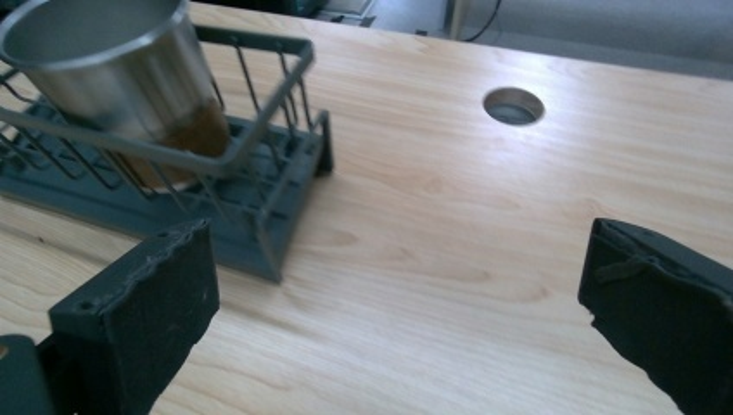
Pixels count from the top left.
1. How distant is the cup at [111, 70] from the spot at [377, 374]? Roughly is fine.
7in
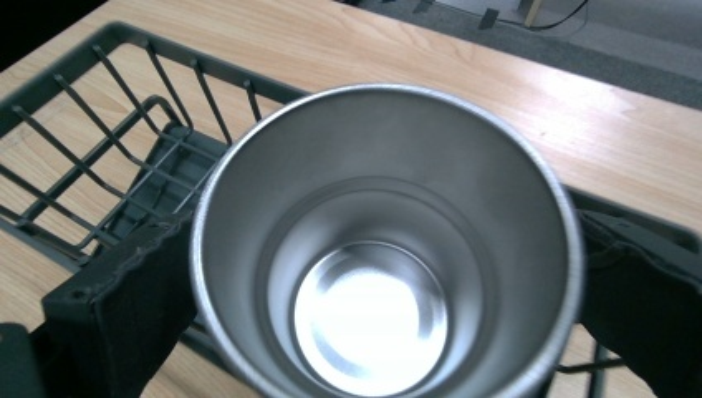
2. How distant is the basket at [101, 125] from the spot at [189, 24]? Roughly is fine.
8in
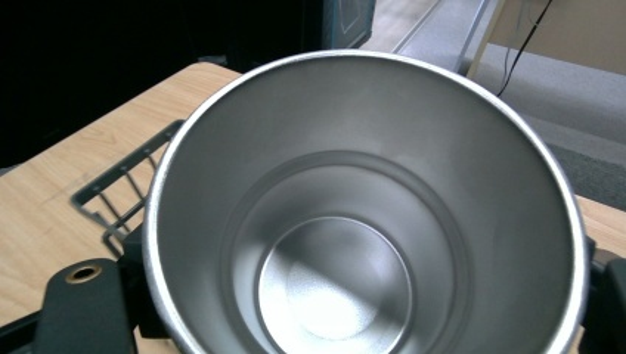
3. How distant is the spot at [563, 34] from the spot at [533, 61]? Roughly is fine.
33in
